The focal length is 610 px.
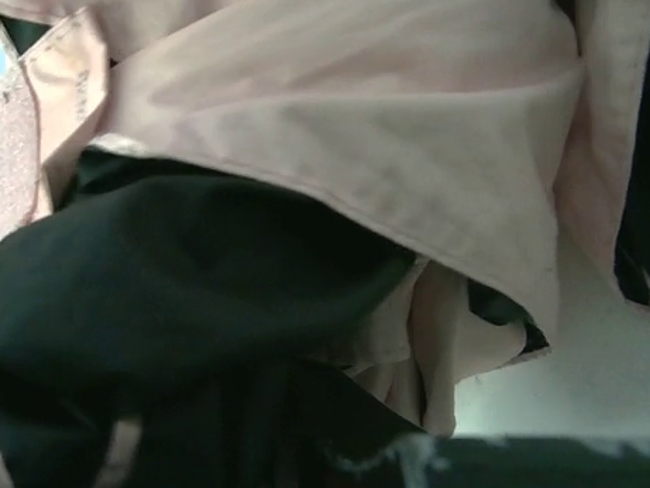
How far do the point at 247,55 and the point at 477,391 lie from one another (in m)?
0.115

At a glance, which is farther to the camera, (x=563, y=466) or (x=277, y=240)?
(x=277, y=240)

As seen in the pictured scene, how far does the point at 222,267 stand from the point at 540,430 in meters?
0.106

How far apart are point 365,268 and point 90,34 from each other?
0.204 feet

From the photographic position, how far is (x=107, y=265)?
7.2cm

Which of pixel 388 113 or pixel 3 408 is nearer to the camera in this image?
pixel 3 408

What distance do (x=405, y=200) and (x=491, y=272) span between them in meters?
0.018

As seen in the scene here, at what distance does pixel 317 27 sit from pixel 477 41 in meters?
0.027

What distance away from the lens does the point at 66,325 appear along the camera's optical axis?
0.066 metres

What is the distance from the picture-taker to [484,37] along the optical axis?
10.5 cm

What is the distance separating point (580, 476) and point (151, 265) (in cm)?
5.5

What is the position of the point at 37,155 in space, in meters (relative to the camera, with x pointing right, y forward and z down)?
(-0.050, 0.101, -0.016)

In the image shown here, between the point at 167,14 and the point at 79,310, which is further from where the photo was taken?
the point at 167,14

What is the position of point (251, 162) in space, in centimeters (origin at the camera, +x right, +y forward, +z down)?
(-1.1, 8.6, -1.2)

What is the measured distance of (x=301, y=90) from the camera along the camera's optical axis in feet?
0.311

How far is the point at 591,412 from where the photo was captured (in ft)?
0.467

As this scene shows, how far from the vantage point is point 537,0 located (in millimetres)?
109

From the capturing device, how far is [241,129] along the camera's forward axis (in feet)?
0.287

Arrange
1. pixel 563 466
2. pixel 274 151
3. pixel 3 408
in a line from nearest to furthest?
pixel 563 466 < pixel 3 408 < pixel 274 151

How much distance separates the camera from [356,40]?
0.098 m

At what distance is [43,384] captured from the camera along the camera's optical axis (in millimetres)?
64

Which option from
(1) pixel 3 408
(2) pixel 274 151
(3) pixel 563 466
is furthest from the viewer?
(2) pixel 274 151

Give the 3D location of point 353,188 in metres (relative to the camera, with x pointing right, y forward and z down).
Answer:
(0.004, 0.091, -0.008)
